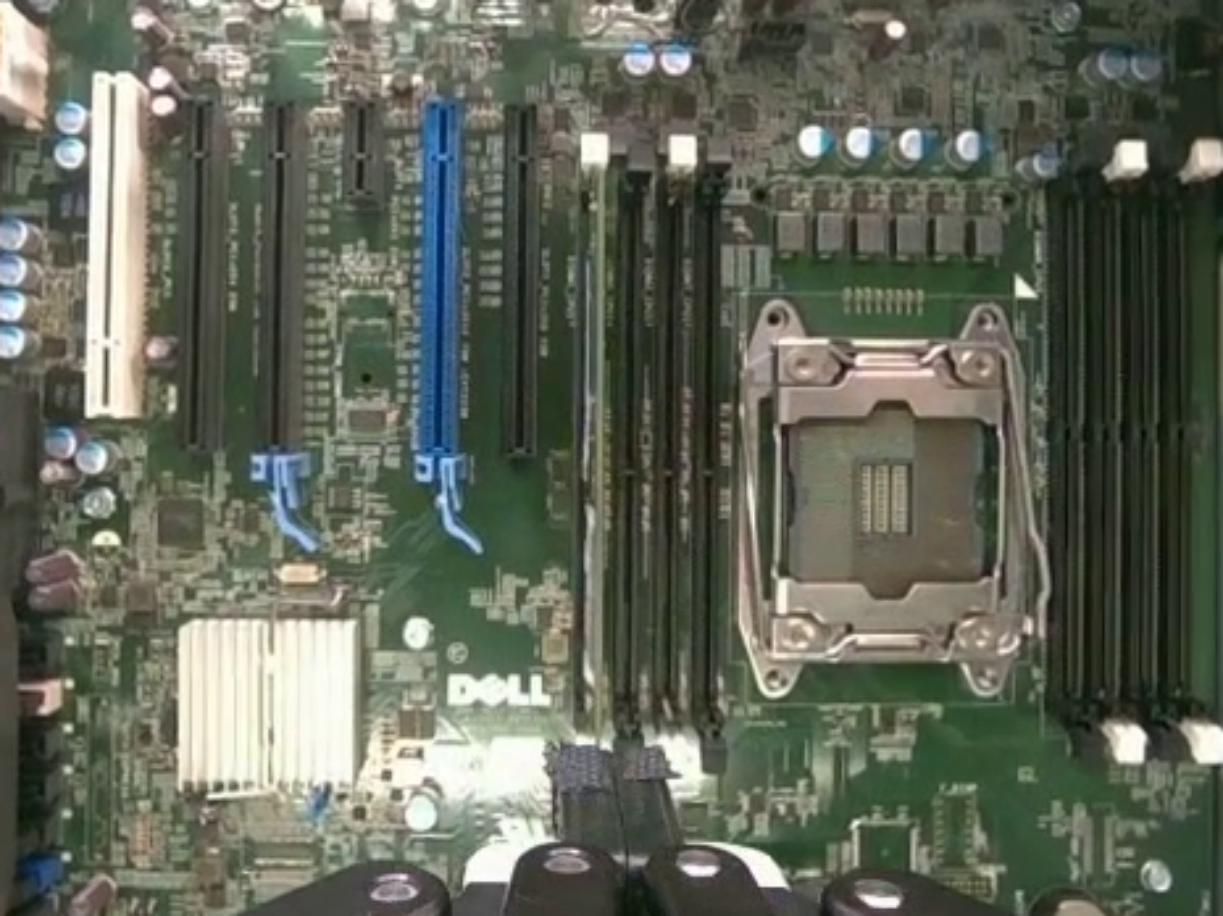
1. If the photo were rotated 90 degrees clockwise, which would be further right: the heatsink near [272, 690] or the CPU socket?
the CPU socket
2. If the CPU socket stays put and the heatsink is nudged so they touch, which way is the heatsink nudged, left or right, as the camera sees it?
right
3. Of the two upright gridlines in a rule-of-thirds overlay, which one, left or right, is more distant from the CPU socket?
left
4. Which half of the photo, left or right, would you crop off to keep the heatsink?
right
